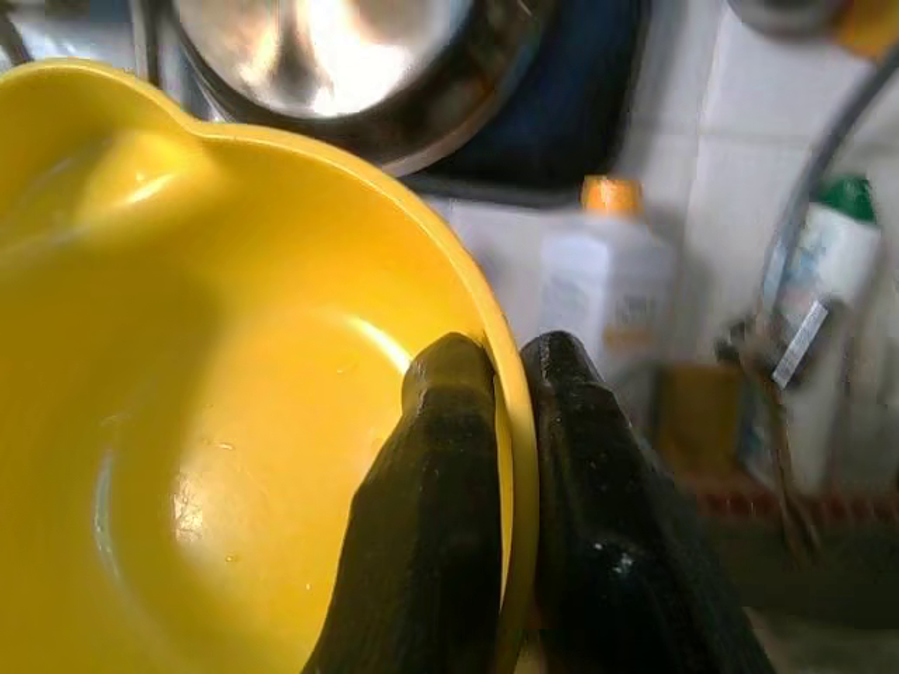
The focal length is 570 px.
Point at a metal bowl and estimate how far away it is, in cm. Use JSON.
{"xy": [395, 80], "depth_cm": 35.1}
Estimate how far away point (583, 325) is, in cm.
38.2
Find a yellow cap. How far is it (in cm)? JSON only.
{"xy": [604, 195], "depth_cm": 39.0}
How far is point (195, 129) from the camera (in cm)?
10.0
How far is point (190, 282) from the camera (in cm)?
13.3
